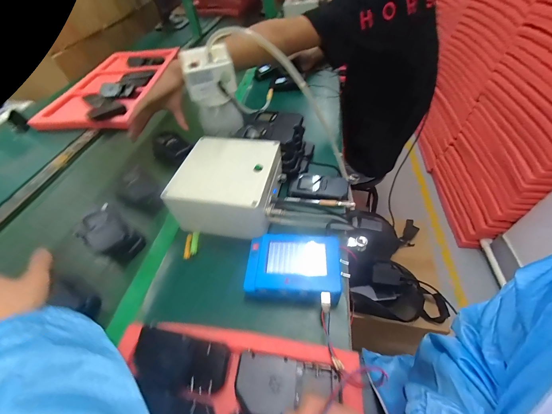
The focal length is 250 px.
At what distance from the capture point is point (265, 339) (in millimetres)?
316

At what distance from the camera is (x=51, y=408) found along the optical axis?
175 mm

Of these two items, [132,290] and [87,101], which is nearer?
[132,290]

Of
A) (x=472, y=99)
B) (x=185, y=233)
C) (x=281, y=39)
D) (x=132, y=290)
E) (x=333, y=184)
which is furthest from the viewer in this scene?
(x=472, y=99)

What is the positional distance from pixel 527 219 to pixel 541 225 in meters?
0.051

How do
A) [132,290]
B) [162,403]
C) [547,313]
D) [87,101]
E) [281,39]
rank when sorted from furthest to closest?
[87,101] > [281,39] > [132,290] > [162,403] > [547,313]

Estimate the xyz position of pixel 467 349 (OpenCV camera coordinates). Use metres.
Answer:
(0.239, 0.178, 0.308)

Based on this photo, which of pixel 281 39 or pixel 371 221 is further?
pixel 371 221

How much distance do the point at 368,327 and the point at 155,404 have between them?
752mm

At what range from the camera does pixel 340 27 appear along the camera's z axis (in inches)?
21.96

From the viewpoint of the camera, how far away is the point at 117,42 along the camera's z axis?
121.0cm

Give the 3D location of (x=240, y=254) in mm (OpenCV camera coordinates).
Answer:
(-63, 83, 436)

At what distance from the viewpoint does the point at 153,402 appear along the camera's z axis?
0.890 feet

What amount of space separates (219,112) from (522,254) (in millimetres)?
1292

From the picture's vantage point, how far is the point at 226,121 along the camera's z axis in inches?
19.54

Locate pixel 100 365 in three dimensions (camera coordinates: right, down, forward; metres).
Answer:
(-0.154, 0.139, 0.216)

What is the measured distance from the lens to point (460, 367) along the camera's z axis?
295 millimetres

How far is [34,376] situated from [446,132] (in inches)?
67.35

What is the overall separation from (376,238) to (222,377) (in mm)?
604

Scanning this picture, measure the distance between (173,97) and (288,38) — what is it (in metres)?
0.309

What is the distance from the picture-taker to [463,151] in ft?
4.394

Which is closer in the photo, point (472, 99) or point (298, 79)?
point (298, 79)

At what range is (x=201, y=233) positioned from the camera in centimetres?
43.3
